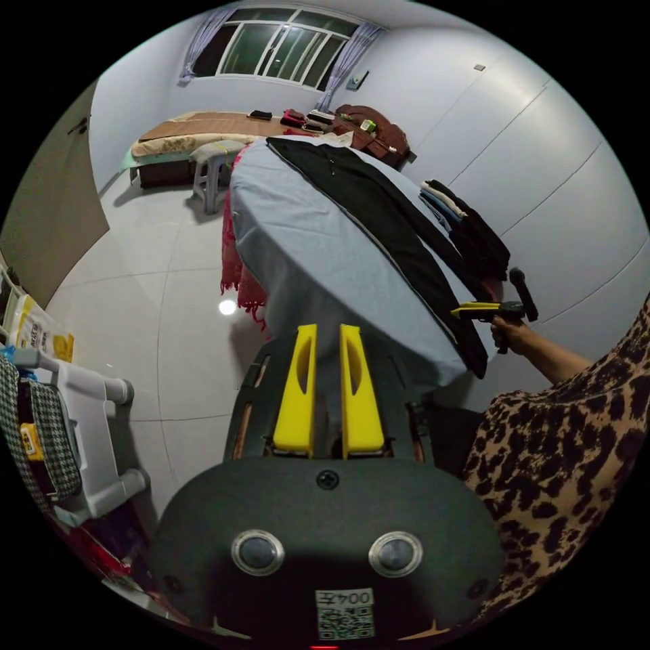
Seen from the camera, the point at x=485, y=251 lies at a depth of 71.0 centimeters.
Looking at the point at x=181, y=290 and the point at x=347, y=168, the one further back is the point at x=181, y=290.
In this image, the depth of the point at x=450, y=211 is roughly 80.9 centimeters.
